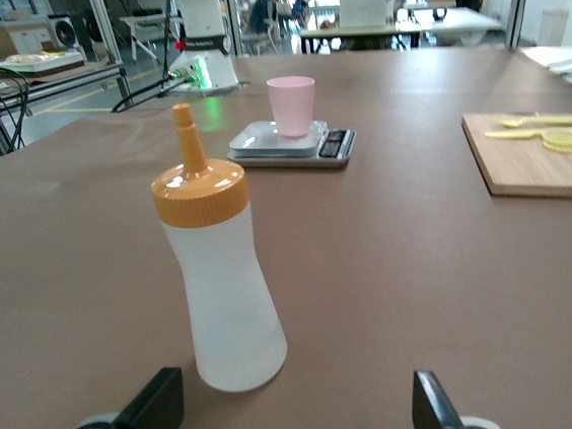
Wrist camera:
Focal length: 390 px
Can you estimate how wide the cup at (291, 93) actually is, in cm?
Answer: 6.6 centimetres
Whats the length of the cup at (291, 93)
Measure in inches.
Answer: 4.0 inches
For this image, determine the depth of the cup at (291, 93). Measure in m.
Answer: 0.599 metres
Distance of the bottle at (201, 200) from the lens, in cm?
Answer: 19.0 centimetres
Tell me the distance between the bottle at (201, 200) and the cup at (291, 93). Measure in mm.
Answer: 455 millimetres
